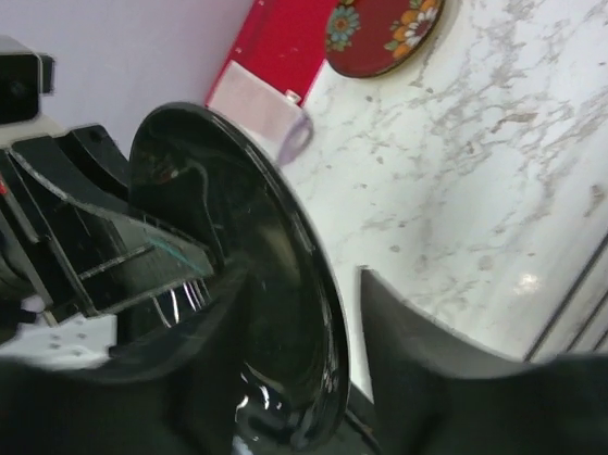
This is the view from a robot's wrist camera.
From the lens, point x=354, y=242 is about 18.5 inches away.
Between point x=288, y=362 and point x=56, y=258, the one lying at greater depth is point x=56, y=258.
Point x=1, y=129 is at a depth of 9.2 inches.
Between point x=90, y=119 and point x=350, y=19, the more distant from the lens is point x=90, y=119.
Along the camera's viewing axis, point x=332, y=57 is 20.8 inches out.
